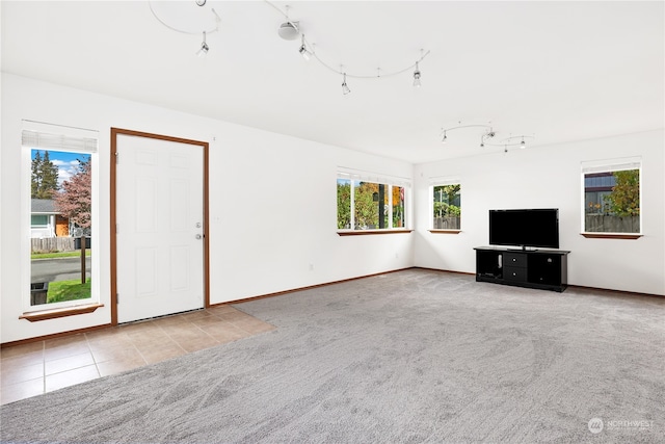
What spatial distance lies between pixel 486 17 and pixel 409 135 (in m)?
2.98

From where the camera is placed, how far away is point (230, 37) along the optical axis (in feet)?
7.92

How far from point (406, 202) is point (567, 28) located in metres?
5.40

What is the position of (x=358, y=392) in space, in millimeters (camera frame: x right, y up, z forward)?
(175, -1126, 2203)

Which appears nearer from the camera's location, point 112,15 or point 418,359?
point 112,15

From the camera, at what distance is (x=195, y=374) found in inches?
97.2

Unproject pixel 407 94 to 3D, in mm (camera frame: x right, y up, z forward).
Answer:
(781, 1325, 3457)

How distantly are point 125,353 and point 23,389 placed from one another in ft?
2.23

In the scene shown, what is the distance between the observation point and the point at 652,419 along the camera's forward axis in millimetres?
1899

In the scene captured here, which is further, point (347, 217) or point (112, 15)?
point (347, 217)

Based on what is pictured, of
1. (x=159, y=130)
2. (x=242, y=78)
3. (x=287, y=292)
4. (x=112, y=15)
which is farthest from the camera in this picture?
(x=287, y=292)

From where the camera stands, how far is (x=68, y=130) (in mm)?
3326

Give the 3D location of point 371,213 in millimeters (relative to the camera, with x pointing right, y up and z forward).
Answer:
(797, 170, 6820)

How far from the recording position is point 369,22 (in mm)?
2230

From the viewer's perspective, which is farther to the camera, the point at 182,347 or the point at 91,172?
the point at 91,172

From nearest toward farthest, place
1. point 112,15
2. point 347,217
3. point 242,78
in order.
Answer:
point 112,15 < point 242,78 < point 347,217

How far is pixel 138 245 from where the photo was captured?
3771 mm

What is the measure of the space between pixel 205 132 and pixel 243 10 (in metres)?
2.44

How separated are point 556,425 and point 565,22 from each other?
2516mm

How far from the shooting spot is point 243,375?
96.4 inches

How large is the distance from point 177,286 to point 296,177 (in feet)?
7.81

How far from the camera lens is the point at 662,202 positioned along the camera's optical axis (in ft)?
15.8

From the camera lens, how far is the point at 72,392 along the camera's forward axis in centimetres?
222
